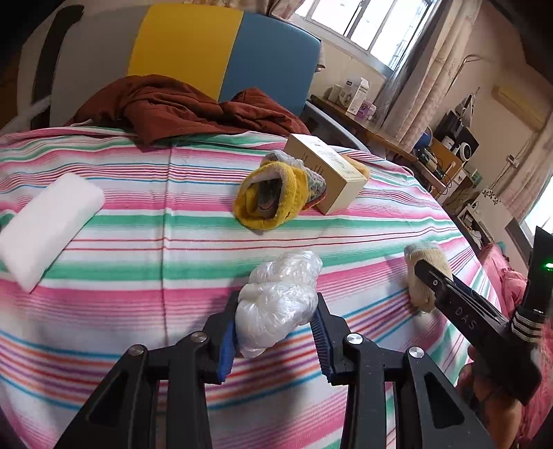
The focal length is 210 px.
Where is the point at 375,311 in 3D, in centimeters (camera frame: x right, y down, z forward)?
(8.7, 6.0, 16.2)

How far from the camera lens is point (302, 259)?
0.12m

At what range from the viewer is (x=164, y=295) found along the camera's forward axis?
0.11m

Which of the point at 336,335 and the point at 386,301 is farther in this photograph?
the point at 386,301

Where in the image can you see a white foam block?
(41, 224)

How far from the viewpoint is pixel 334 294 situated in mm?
159

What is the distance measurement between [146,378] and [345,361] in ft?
0.24

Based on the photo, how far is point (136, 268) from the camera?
11.1cm

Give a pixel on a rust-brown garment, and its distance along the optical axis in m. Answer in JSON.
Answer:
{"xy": [179, 106], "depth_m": 0.208}

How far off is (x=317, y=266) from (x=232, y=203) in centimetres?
10.1

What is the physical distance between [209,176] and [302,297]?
157mm

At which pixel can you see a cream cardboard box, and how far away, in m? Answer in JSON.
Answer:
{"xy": [328, 172], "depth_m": 0.211}

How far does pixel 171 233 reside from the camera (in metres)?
0.14

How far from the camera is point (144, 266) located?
0.379 feet

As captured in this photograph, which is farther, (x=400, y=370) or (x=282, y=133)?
(x=282, y=133)

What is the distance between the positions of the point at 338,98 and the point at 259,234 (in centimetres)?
124.5

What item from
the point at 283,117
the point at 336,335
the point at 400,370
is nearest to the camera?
the point at 400,370

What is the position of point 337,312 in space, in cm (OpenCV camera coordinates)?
(4.7, 5.3, 14.9)

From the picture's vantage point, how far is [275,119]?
297 mm

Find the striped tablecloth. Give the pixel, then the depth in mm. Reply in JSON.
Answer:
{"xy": [155, 249], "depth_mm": 126}

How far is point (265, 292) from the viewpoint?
3.79 inches
